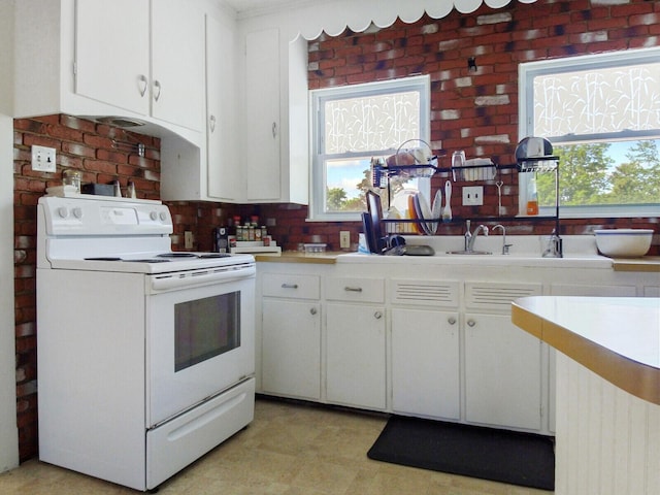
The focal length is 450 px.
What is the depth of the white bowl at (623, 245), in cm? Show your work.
Edge pixels: (595, 242), (651, 242)
True span ≈ 29.5 cm
Span in the image = 651 - 595 = 56 px
Depth = focal length · true span / span in the image = 450 · 29.5 / 56 = 237.1 cm
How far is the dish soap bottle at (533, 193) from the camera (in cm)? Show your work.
Edge pixels: (532, 176), (532, 215)
True span ≈ 23.9 cm
Span in the image = 215 - 176 = 39 px
Depth = focal length · true span / span in the image = 450 · 23.9 / 39 = 275.8 cm
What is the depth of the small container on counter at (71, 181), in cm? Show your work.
Edge pixels: (77, 169), (77, 192)
True span ≈ 10.8 cm
Span in the image = 192 - 169 = 23 px
Depth = focal length · true span / span in the image = 450 · 10.8 / 23 = 211.3 cm
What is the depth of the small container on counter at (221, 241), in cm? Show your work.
Edge pixels: (222, 226), (221, 253)
True span ≈ 17.6 cm
Span in the image = √((222 - 221)² + (253 - 226)²) = 27 px
Depth = focal length · true span / span in the image = 450 · 17.6 / 27 = 293.3 cm
